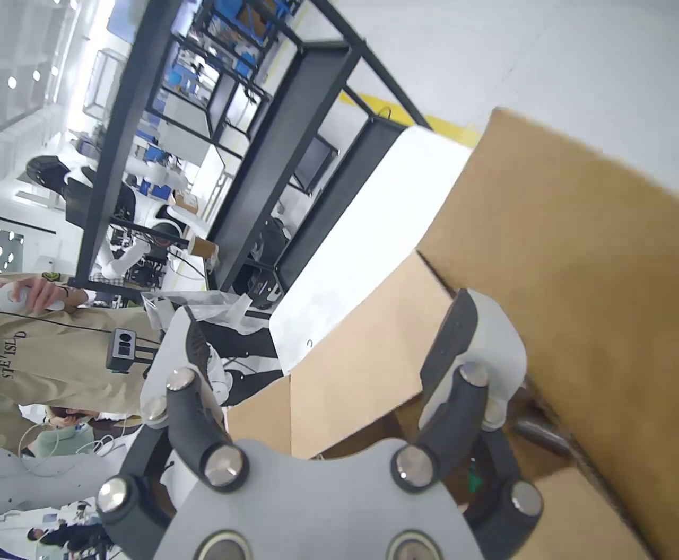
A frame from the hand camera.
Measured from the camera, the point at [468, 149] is 39.1 cm away.
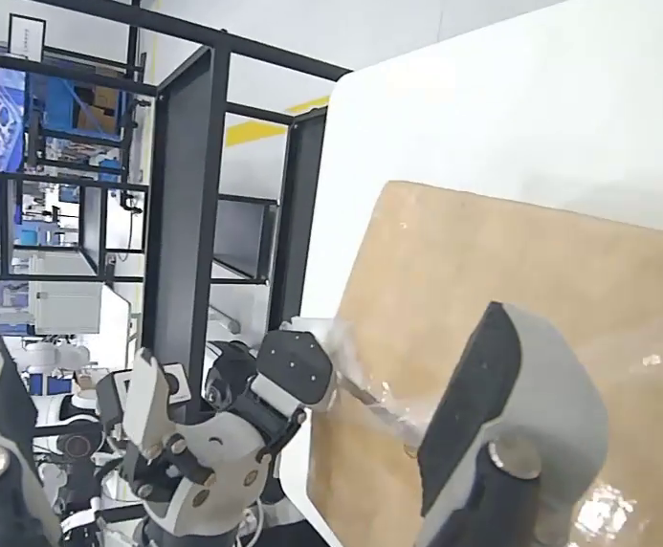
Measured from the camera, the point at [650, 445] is 17.2 cm away.
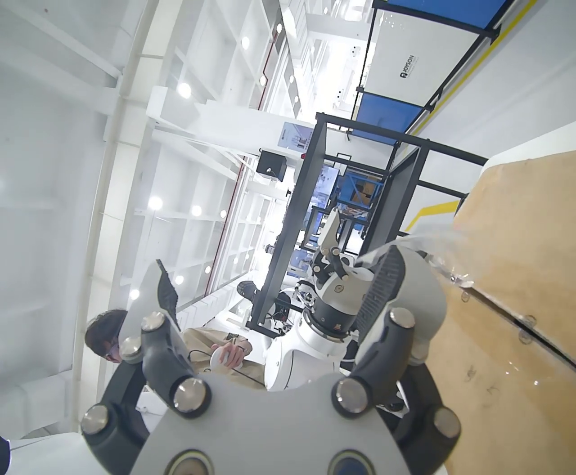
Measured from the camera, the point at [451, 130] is 203.2 cm away.
